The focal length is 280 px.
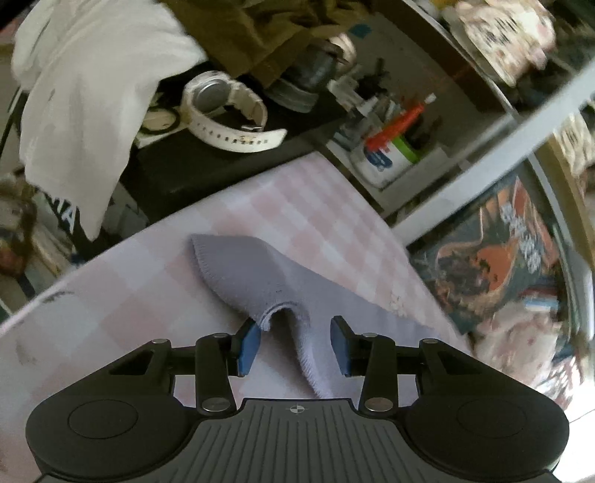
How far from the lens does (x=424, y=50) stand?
0.475 meters

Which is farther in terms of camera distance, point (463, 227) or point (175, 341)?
point (463, 227)

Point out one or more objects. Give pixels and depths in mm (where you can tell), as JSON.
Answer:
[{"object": "pen cup", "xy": [386, 156], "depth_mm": 432}, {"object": "white watch", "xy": [222, 111], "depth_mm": 217}, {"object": "white garment", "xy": [81, 100]}]

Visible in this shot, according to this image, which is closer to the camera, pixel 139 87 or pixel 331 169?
pixel 139 87

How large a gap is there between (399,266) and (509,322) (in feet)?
0.908

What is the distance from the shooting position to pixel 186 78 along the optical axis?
0.611 feet

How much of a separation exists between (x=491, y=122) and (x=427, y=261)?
28.3cm

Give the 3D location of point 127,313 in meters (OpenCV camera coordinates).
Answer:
(-0.083, 0.028, 0.115)

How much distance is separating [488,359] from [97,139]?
0.621 m

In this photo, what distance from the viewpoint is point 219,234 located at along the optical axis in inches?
7.28

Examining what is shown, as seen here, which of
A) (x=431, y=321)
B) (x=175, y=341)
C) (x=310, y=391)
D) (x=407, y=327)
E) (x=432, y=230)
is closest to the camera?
(x=175, y=341)

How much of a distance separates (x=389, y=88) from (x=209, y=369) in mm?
627

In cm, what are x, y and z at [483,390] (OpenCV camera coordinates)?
(5.0, 3.6, 5.7)

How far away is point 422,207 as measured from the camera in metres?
0.398

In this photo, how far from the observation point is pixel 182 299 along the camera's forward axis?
0.141 meters

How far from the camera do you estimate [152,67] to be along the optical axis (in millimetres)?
149

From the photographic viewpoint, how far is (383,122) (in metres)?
0.474

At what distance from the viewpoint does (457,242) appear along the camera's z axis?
0.381m
